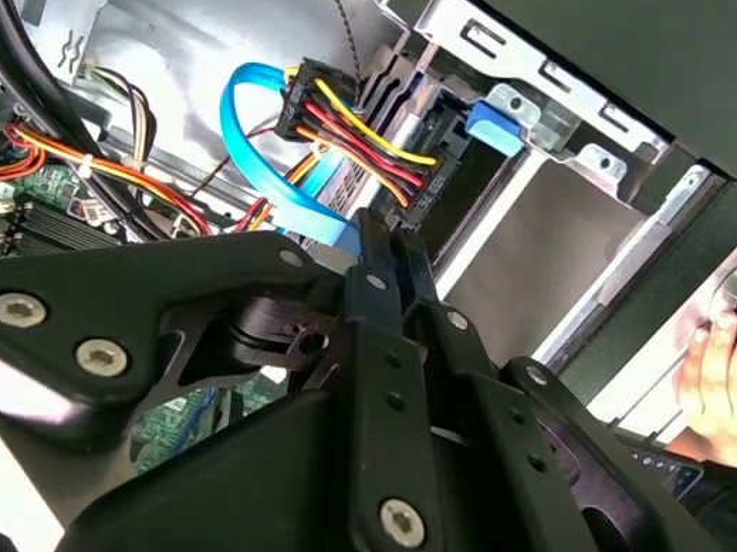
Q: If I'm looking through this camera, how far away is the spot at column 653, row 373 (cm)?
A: Depth: 43 centimetres.
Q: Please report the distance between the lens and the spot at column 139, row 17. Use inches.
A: About 11 inches from the camera.
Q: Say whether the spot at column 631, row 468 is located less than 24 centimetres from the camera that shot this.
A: Yep.
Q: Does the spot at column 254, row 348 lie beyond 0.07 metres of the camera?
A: Yep.
